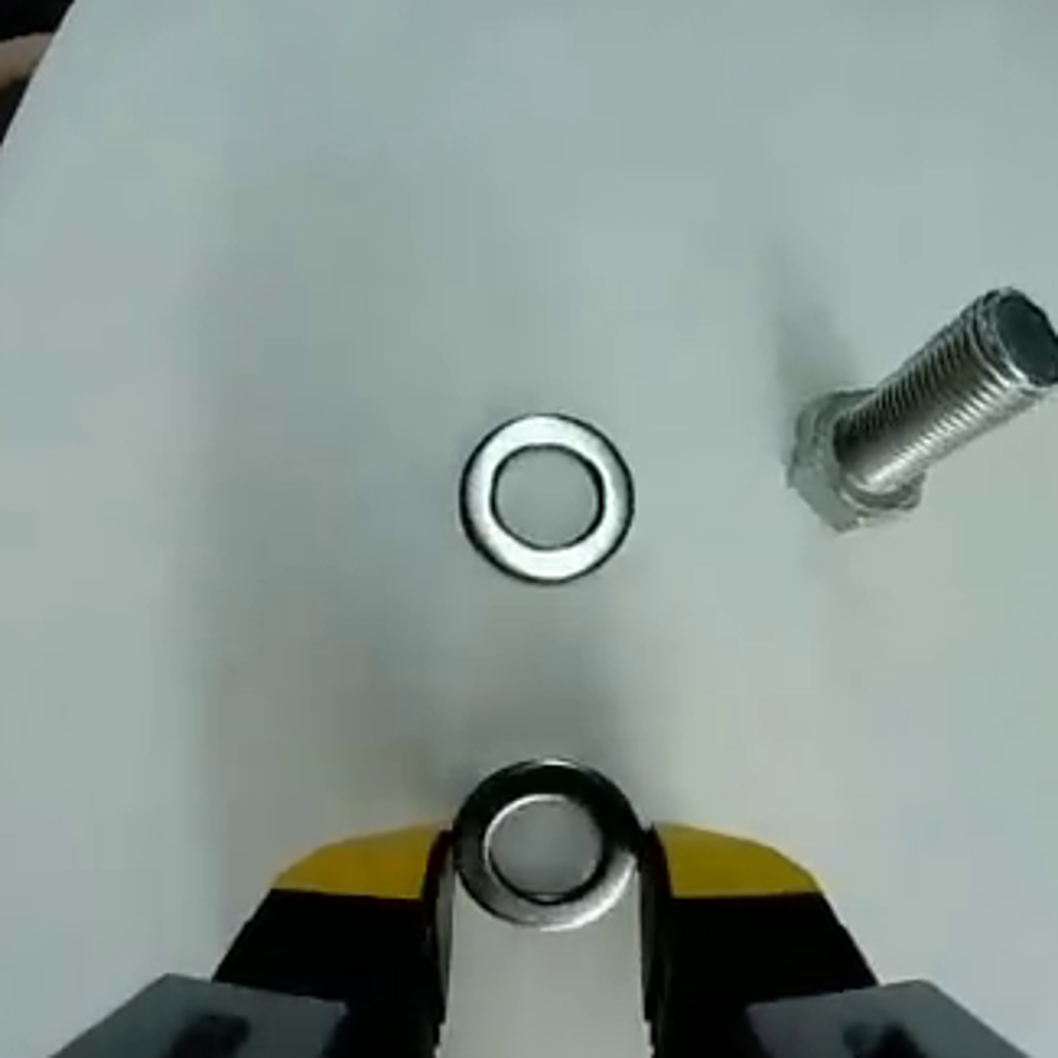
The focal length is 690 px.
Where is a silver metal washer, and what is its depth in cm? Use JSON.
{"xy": [538, 564], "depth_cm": 13.8}
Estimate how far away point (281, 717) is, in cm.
13.1
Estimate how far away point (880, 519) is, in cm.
13.5
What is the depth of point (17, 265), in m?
0.16
